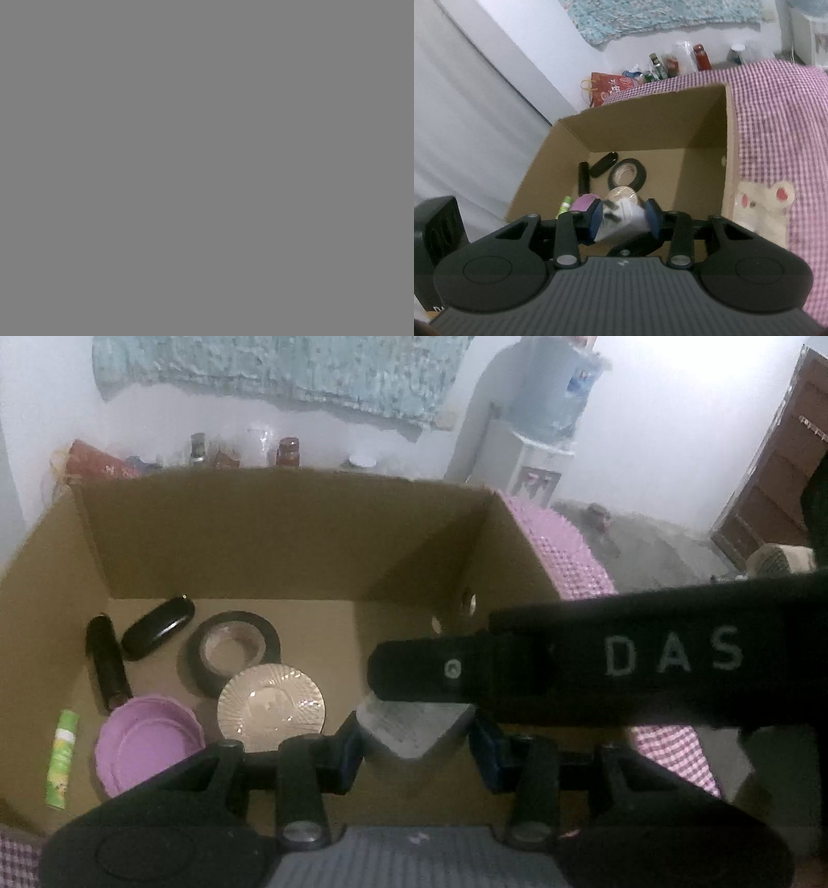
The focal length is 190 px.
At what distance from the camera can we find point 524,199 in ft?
0.92

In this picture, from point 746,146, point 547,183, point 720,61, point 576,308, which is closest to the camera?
point 576,308

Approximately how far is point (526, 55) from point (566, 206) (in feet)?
2.99

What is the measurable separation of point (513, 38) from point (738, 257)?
3.823 ft

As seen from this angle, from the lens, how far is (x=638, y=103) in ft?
0.87

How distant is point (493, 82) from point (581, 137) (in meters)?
1.06

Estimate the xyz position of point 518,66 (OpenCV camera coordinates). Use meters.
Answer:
(-0.624, -0.550, 0.898)

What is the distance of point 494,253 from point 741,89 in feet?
1.38

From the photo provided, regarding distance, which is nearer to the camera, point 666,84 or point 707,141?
point 707,141

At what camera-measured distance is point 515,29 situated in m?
0.74

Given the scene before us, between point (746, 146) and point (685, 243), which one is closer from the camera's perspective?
point (685, 243)

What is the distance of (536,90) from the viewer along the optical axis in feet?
3.41

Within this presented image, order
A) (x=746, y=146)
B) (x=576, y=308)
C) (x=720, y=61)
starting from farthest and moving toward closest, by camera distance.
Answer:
(x=720, y=61) > (x=746, y=146) > (x=576, y=308)

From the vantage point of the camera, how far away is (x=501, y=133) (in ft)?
3.44

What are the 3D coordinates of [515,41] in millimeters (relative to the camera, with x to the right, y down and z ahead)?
(-592, -640, 753)

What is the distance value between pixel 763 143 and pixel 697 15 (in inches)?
44.54

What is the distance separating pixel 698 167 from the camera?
280 mm

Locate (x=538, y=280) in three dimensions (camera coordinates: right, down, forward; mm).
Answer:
(-26, 35, 44)

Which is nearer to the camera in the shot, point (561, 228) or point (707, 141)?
point (561, 228)

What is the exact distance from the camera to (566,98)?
105.5cm

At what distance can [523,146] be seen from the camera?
1193 mm

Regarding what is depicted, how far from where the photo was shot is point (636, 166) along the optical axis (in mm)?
329

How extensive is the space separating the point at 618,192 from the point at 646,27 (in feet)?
4.09
